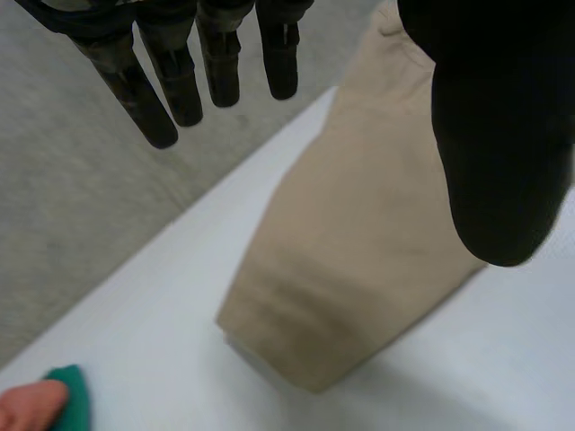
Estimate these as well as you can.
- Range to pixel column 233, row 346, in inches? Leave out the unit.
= 12.5
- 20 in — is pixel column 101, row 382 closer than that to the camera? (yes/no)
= yes
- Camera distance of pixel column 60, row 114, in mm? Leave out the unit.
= 561
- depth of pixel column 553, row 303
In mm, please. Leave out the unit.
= 207
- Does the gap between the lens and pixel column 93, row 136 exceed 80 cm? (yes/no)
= no
